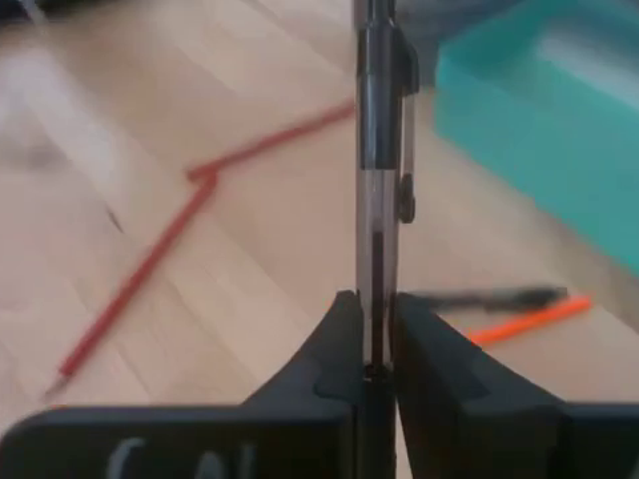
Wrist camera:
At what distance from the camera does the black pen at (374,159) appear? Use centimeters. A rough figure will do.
~10 cm
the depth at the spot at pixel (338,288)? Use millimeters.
~278 mm
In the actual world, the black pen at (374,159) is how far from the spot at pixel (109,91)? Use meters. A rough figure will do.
~0.37 m
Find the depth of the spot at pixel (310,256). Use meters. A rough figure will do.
~0.29 m
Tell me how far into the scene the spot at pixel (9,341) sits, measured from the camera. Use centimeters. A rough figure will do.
~26 cm
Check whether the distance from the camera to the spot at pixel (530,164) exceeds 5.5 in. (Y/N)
Y
